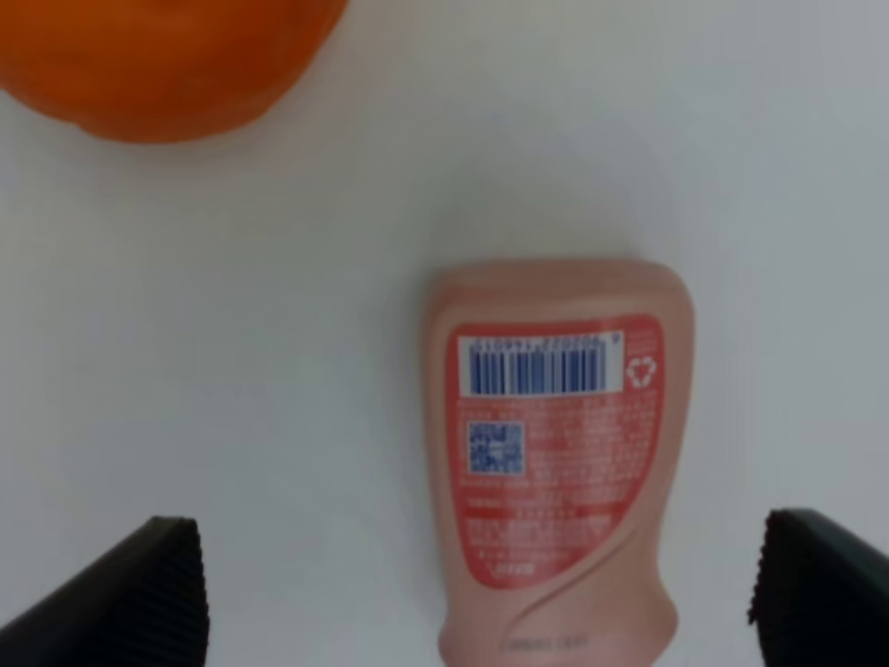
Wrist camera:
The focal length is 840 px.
- Relative position in the image: is the orange located at (134, 70) right or left of the bottle located at (557, 364)?
= left
- Is 0.6 inches of forward travel enough to carry the fingertips beyond the point where they line up with the orange located at (134, 70)? Write 1 for yes and 0 for no.
= 0
